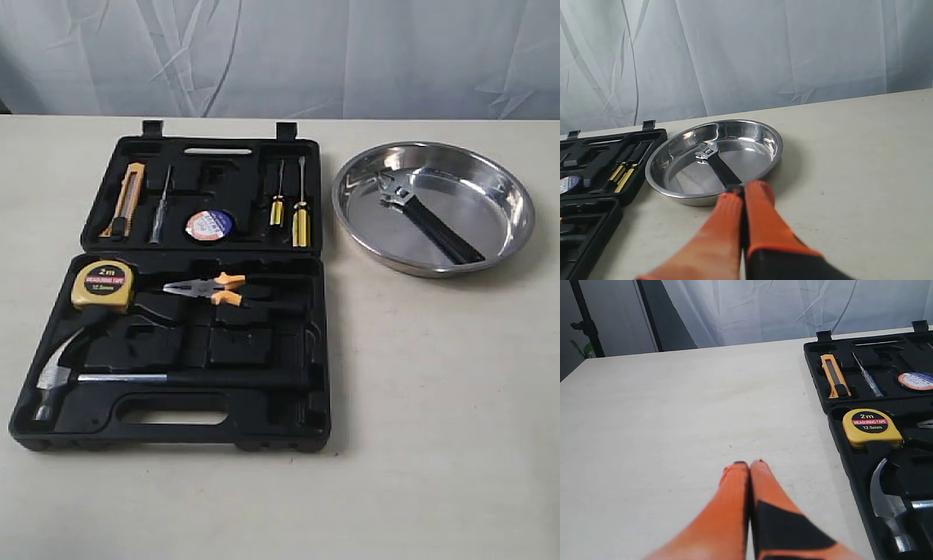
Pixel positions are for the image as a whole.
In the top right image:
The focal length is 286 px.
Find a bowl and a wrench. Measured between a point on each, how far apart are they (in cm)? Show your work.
Bowl: pixel (755, 146), depth ≈ 54.3 cm
Wrench: pixel (716, 164), depth ≈ 51.1 cm
Gap across the image ≈ 7.6 cm
Depth gap = 54.3 - 51.1 = 3.2 cm
Straight-line distance = sqrt(gap across the image^2 + depth gap^2) = sqrt(7.6^2 + 3.2^2) = 8.2 cm
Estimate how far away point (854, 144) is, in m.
0.49
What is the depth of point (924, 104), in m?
0.57
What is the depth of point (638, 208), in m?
0.45
